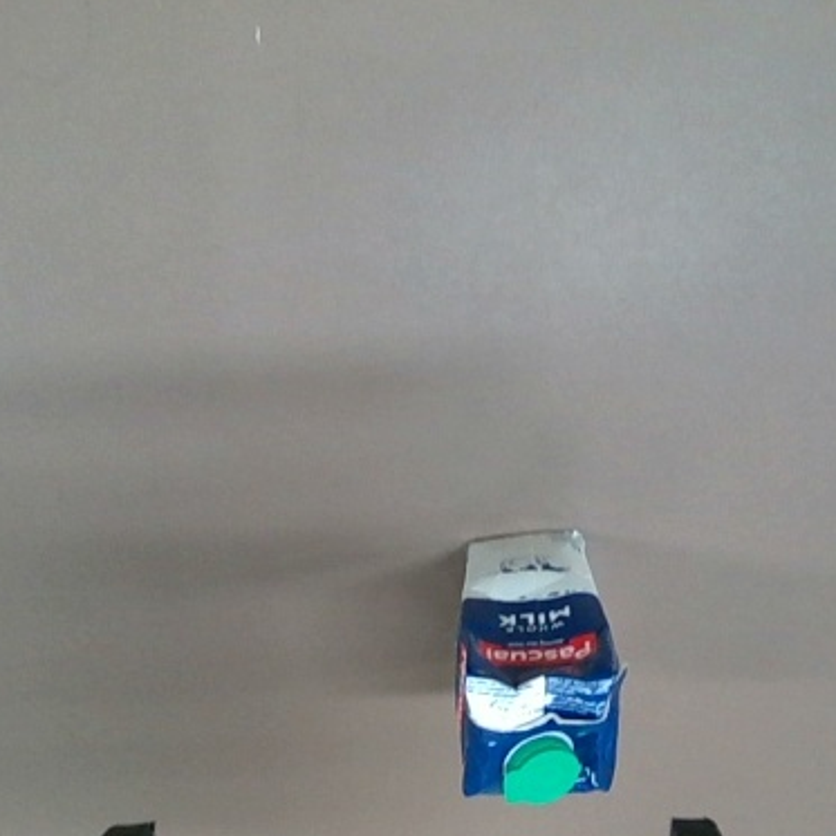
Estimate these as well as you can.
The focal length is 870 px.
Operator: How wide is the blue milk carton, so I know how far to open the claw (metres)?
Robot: 0.070
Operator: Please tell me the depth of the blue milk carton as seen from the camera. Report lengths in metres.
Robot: 0.379
